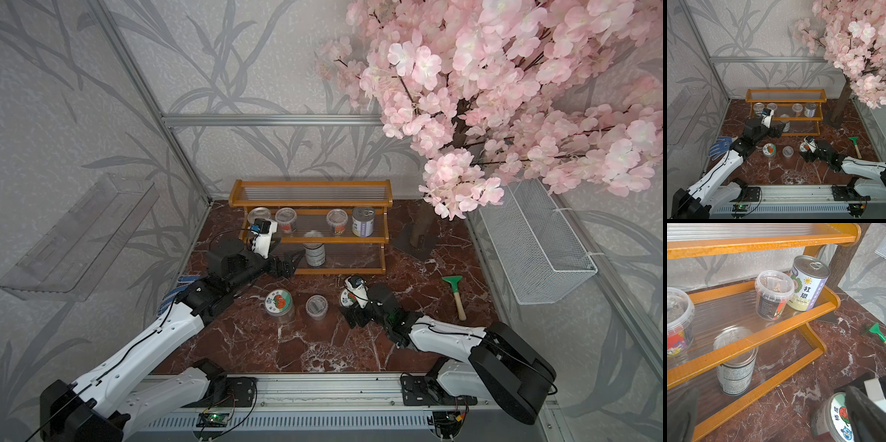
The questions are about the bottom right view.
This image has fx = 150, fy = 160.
longest extent of the purple-banded tin at pixel (808,286)	0.11m.
required jaw opening for the purple-banded tin at pixel (808,286)	0.07m.
the purple-banded tin at pixel (808,286) camera depth	0.28m.
